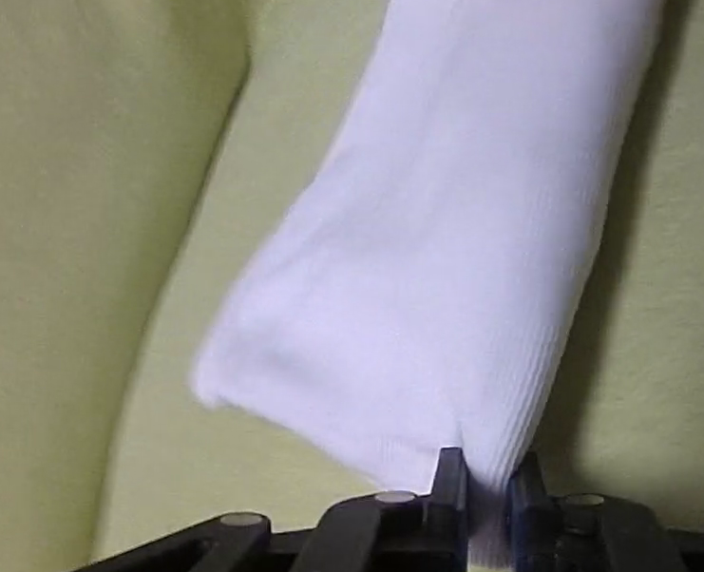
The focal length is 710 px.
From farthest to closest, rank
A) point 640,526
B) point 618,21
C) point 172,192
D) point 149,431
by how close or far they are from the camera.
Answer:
point 172,192, point 149,431, point 618,21, point 640,526

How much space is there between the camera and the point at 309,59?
51.1cm

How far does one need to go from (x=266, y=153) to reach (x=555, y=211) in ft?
1.20

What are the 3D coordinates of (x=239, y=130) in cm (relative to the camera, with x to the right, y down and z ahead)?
(-10.1, -13.5, 60.6)

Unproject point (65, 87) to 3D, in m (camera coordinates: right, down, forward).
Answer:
(-0.257, -0.169, 0.567)

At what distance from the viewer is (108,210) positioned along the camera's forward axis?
58.5 cm

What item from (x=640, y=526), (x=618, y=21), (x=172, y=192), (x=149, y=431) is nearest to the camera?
(x=640, y=526)

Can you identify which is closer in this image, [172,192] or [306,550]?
[306,550]

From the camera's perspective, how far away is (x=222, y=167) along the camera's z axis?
0.60m

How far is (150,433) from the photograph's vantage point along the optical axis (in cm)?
49.4

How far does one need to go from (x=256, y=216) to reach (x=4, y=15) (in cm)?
32.6

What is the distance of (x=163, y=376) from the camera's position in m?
0.51

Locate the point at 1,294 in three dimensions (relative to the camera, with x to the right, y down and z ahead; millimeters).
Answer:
(-291, 6, 531)

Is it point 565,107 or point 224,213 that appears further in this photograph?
point 224,213

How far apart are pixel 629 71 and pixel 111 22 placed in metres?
0.55

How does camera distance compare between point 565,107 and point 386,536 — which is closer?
point 386,536

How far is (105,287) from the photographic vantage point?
58.2cm

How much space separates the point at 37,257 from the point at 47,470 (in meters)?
0.17

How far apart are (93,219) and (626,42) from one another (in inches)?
20.02

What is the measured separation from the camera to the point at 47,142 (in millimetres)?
558

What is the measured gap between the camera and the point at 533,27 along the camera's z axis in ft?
0.60

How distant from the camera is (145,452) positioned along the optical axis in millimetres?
493

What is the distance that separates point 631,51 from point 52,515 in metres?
0.56
